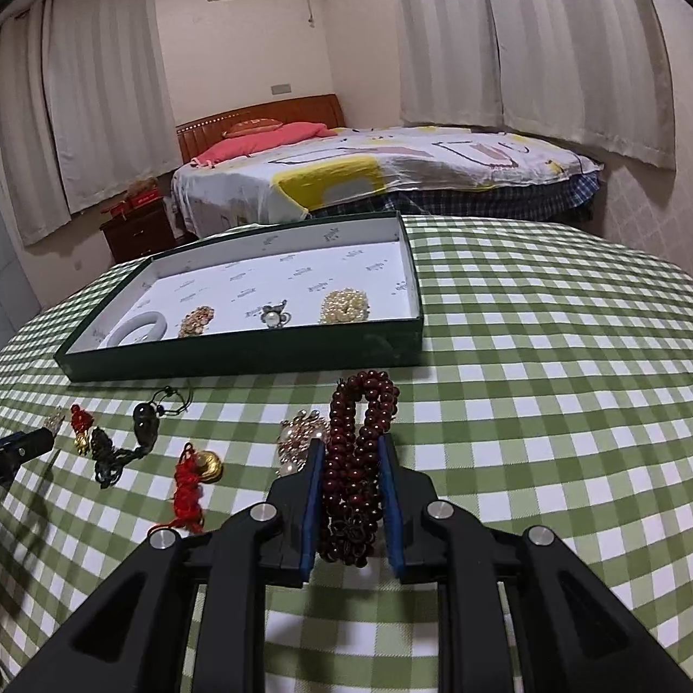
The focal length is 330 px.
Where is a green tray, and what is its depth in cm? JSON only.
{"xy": [252, 355], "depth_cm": 20.4}
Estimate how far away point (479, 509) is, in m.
0.129
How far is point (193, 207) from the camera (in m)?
1.322
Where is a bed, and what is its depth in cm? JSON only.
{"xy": [387, 168], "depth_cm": 57.2}
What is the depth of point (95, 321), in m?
0.284
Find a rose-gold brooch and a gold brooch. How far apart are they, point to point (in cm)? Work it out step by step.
Rose-gold brooch: pixel (298, 437), depth ~ 15.8 cm
Gold brooch: pixel (196, 321), depth ~ 27.2 cm
Offset in the image plane ~ 13.3 cm
Depth offset = 27.2 - 15.8 = 11.4 cm
Distance = sqrt(offset in the image plane**2 + depth offset**2) = sqrt(13.3**2 + 11.4**2) = 17.5 cm
